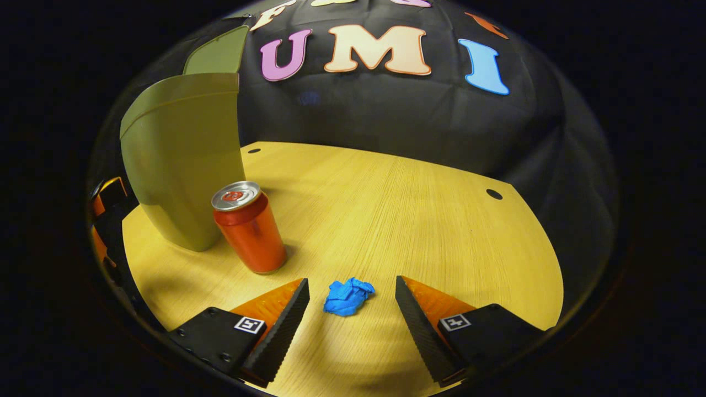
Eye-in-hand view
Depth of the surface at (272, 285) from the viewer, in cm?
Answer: 16.6 centimeters
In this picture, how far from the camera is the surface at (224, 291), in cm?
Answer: 14.2 centimeters
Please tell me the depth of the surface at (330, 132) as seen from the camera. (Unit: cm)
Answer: 60.4 centimeters
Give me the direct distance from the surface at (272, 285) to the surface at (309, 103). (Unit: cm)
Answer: 66.6 centimeters
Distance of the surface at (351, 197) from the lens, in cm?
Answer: 33.1 centimeters
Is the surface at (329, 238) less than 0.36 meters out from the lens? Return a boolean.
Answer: true
